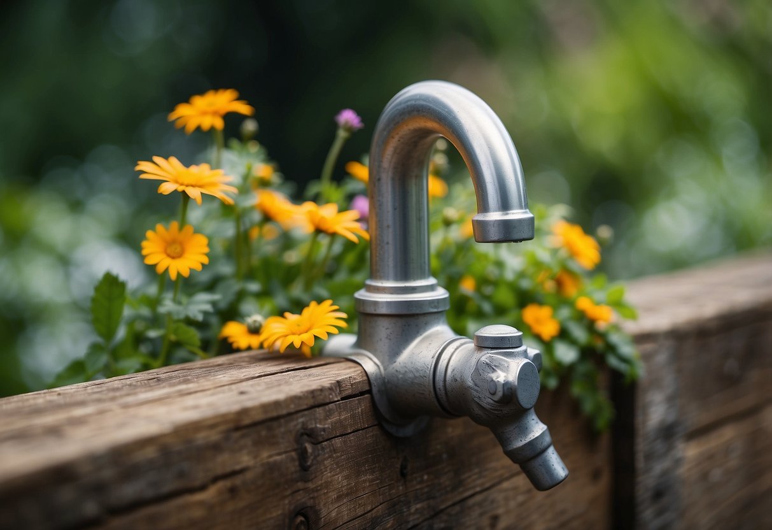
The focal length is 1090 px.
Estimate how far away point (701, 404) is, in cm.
82.5
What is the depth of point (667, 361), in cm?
77.7
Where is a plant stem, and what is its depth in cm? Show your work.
Pixel: (168, 327)
Edges: (160, 366), (179, 276)
Span in the image = sqrt((179 - 160)**2 + (366 - 276)**2) = 92 px
True span ~ 5.4 cm
Distance = focal length * true span / span in the image = 1090 * 5.4 / 92 = 64.0 cm
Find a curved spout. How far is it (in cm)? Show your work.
Pixel: (412, 181)
Edges: (393, 291), (470, 92)
Span in the image = sqrt((470 - 393)**2 + (291 - 92)**2) = 213 px
True span ~ 11.5 cm
Distance = focal length * true span / span in the image = 1090 * 11.5 / 213 = 58.8 cm
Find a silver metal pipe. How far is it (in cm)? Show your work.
Pixel: (420, 304)
Edges: (417, 84), (540, 489)
Span in the image = sqrt((540 - 417)**2 + (489 - 84)**2) = 423 px
True span ~ 22.5 cm
Distance = focal length * true span / span in the image = 1090 * 22.5 / 423 = 58.0 cm
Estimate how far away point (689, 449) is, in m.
0.816
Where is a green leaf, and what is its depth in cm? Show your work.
Pixel: (108, 306)
Edges: (104, 342), (111, 273)
Span in the image = sqrt((111 - 104)**2 + (342 - 273)**2) = 69 px
True span ~ 3.9 cm
Distance = focal length * true span / span in the image = 1090 * 3.9 / 69 = 61.6 cm
